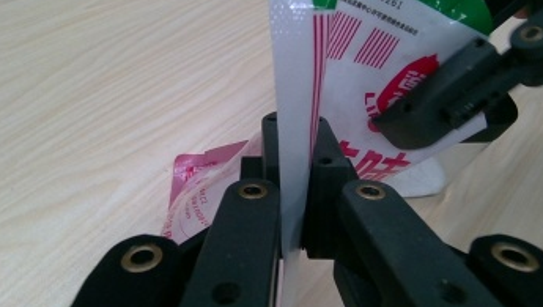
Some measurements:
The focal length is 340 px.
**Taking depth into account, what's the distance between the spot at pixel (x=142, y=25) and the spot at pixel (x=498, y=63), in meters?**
About 0.303 m

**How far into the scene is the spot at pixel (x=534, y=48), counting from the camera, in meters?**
About 0.098 m

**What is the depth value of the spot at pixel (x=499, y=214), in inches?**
About 9.4 in

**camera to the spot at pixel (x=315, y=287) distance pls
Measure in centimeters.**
About 19.8 cm

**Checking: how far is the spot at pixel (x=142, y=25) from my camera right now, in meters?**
About 0.319 m

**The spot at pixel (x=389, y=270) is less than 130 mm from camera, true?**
Yes

